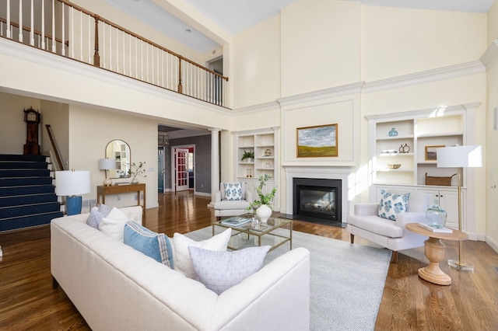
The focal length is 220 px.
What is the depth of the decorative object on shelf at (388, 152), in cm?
442.6
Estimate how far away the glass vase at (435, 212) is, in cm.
250.1
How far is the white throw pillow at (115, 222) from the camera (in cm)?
185.4
